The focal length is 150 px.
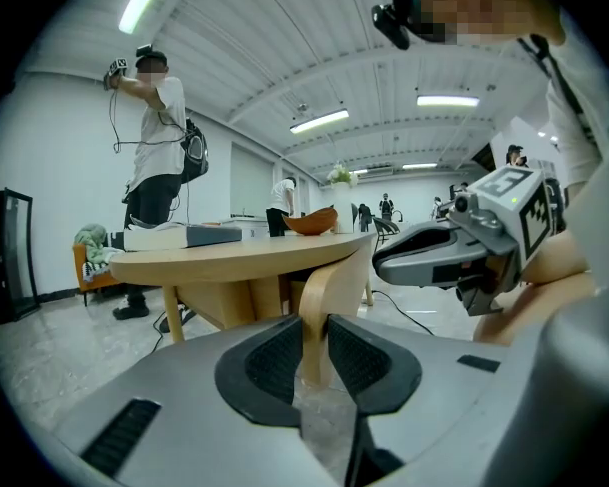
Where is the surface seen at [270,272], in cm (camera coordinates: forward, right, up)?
(9.5, -2.2, -1.9)

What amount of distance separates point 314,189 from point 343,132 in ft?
8.17

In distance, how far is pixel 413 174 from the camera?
440.7 cm

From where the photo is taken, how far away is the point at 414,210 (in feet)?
15.19

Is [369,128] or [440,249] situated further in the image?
[369,128]

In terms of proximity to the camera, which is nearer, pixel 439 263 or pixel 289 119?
pixel 439 263

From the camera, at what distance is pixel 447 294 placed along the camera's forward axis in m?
0.80

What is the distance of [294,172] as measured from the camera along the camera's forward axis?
15.706ft

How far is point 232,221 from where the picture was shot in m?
2.39

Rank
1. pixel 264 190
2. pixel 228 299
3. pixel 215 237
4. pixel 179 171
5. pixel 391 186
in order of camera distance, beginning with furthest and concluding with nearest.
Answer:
pixel 391 186 → pixel 264 190 → pixel 179 171 → pixel 215 237 → pixel 228 299

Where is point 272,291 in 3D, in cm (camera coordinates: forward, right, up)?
(14.0, -3.1, -4.6)

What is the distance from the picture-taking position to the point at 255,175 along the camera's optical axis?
137.76 inches

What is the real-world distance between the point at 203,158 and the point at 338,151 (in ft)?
14.09

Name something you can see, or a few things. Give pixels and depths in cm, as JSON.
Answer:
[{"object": "table leg", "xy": [317, 288], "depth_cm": 11.7}]

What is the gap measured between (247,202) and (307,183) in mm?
2675

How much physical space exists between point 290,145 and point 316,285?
458.9 centimetres

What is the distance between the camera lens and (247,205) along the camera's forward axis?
10.869 ft

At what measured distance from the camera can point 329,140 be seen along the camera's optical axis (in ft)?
10.57
